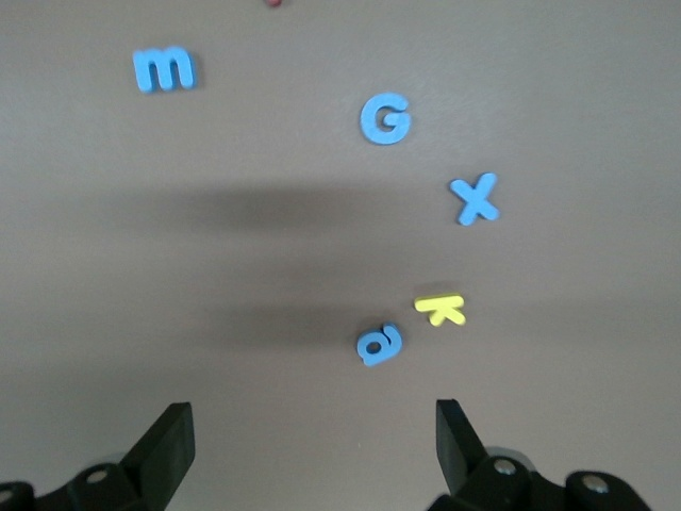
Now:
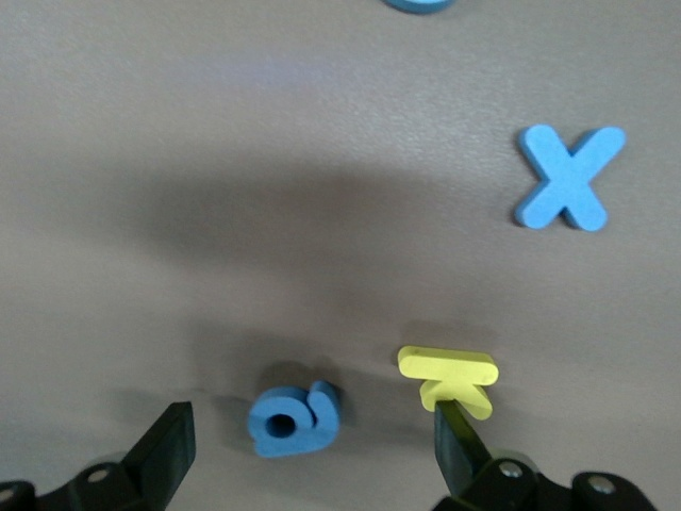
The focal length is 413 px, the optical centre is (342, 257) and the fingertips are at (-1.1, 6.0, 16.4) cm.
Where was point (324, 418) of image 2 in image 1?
[393, 339]
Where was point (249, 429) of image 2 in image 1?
[359, 353]
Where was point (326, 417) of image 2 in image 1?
[395, 338]
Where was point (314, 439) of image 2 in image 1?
[391, 350]
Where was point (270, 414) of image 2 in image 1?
[367, 343]
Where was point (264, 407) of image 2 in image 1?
[364, 340]
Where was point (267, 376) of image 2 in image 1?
[361, 325]
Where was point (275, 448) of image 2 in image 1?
[373, 360]
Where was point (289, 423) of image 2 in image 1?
[378, 345]
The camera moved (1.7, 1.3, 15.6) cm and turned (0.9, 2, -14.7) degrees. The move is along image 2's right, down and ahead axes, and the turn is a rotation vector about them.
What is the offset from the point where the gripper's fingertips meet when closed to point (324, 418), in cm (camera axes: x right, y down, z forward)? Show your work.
Match in image 1: (393, 339)
Lens distortion: small
With the camera's turn undone = (393, 339) rotated by (-0.9, -2, 14.7) degrees = (355, 354)
Shift in y = 354 - 418 = -64 px
Pixels from centre = 354 - 257 = 97 px
Depth = (focal length * move down - pixels from centre * move ahead) / shift = (413 * 1.3 - 97 * 15.6) / (-64) = (536.9 - 1513.2) / (-64) = -976.3 / (-64) = 15.3 cm
Right of the camera = (x - centre x) * depth / focal length = (324 - 342) * 15.3 / 413 = -0.7 cm
Down from the camera = (y - centre y) * depth / focal length = (418 - 257) * 15.3 / 413 = 6.0 cm
Offset = (right, down, depth) - fingertips = (-0.7, 6.0, 15.3) - (-1.1, 6.0, 16.4) = (0.4, 0.0, -1.1) cm
Between the fingers? yes
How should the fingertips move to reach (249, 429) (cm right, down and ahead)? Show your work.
Match in image 1: (359, 353)
Lens distortion: small
With the camera's turn undone = (359, 353) rotated by (-0.9, -2, 14.7) degrees = (319, 359)
Shift in x = 319 - 249 = 70 px
Pixels from centre = 319 - 342 = -23 px
Depth = (focal length * move right - pixels from centre * move ahead) / shift = (413 * 1.7 - (-23) * 15.6) / 70 = (702.1 - (-358.8)) / 70 = 1060.9 / 70 = 15.2 cm
Right of the camera = (x - centre x) * depth / focal length = (249 - 342) * 15.2 / 413 = -3.4 cm
Down from the camera = (y - centre y) * depth / focal length = (429 - 257) * 15.2 / 413 = 6.3 cm
Offset = (right, down, depth) - fingertips = (-3.4, 6.3, 15.2) - (-1.1, 6.0, 16.4) = (-2.3, 0.3, -1.2) cm
Between the fingers? maybe
